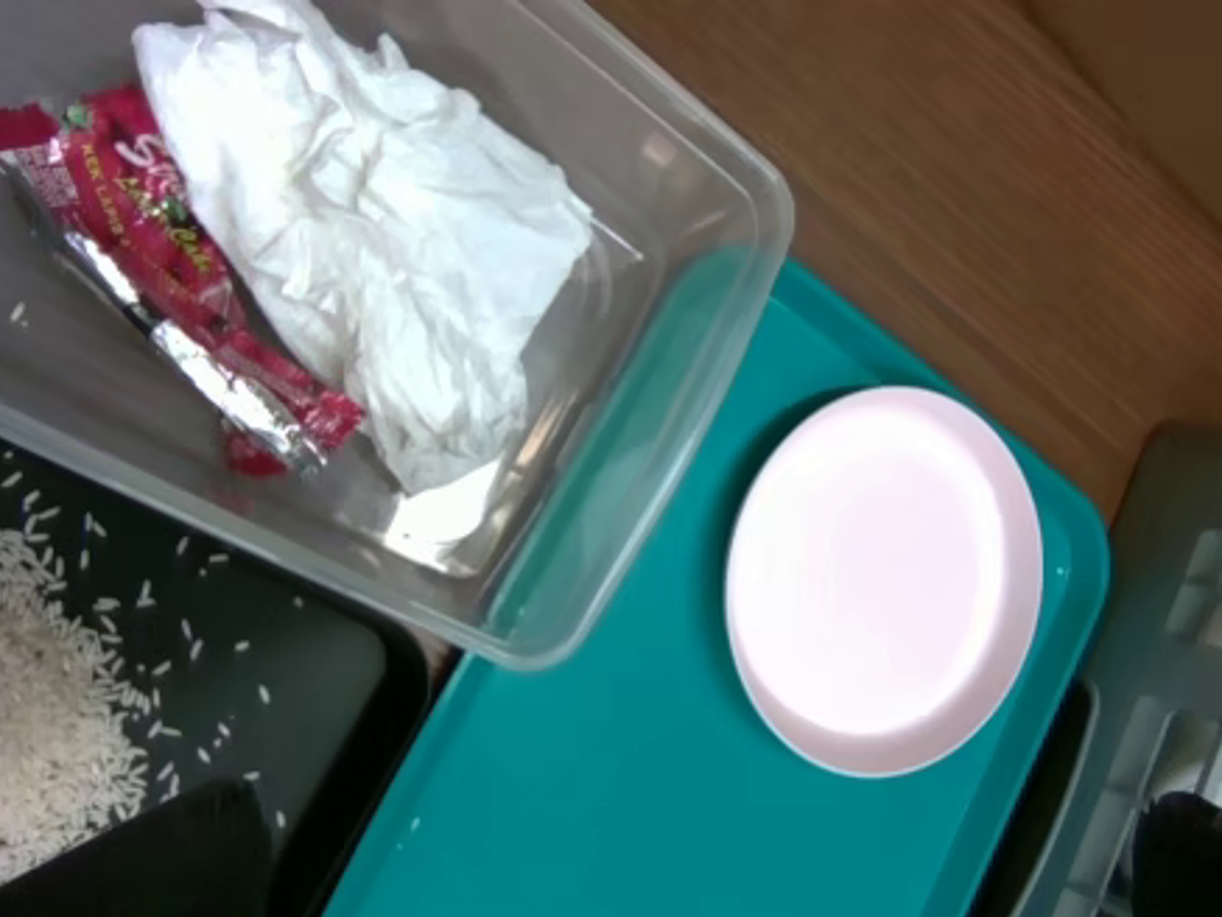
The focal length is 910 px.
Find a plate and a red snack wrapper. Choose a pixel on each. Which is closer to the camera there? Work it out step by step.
Plate: at (885, 557), depth ≈ 45.0 cm
Red snack wrapper: at (82, 152), depth ≈ 27.1 cm
Comparison: 27.1 < 45.0
Answer: red snack wrapper
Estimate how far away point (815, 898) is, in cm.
44.9
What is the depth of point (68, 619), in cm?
30.7
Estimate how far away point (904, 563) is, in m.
0.455
